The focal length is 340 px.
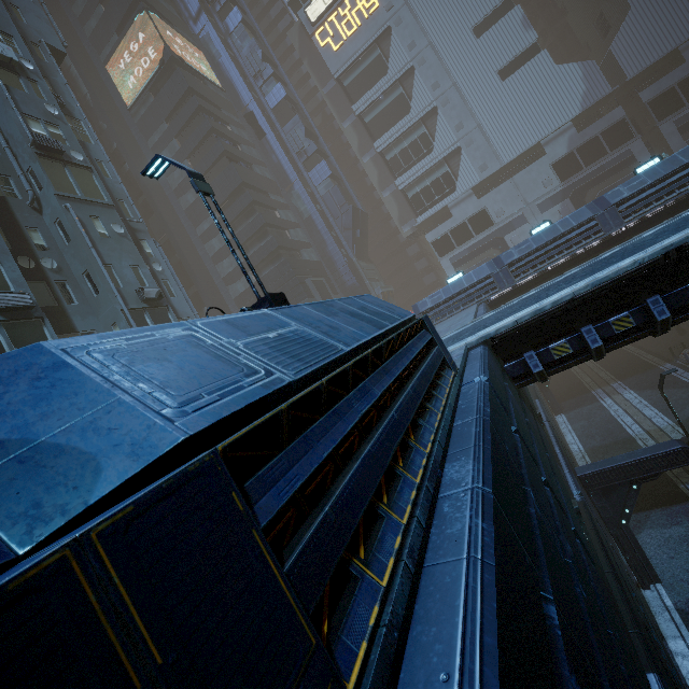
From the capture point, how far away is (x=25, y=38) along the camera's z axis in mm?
22250

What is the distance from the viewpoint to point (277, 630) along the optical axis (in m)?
1.22

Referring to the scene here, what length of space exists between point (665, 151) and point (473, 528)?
5376cm

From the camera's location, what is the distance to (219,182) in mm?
38094

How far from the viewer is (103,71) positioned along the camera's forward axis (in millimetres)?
40688

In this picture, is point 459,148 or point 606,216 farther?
point 459,148

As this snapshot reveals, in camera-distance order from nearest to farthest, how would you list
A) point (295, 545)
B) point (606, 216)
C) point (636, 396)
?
point (295, 545)
point (606, 216)
point (636, 396)

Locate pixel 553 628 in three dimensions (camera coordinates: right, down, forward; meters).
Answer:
(1.49, 2.01, 2.44)

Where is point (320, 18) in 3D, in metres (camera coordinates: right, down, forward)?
(-3.31, -44.46, 47.03)

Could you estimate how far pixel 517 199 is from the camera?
42375 mm

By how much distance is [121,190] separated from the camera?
22.8 meters

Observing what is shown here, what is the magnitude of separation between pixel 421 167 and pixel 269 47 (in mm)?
28711

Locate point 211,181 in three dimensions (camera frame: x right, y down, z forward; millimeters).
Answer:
(-15148, -18582, 39250)

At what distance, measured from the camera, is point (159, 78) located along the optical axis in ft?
128

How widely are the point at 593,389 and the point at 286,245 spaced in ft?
108

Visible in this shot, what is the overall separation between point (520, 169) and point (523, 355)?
46.0 metres

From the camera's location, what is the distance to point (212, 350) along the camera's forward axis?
215 cm

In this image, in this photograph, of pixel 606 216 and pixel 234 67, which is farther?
pixel 234 67

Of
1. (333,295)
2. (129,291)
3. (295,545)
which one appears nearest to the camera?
(295,545)

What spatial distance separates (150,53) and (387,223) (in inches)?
1562

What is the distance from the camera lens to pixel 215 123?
38.3m

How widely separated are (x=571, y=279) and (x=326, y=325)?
29.6 ft

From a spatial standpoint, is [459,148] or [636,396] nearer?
[636,396]
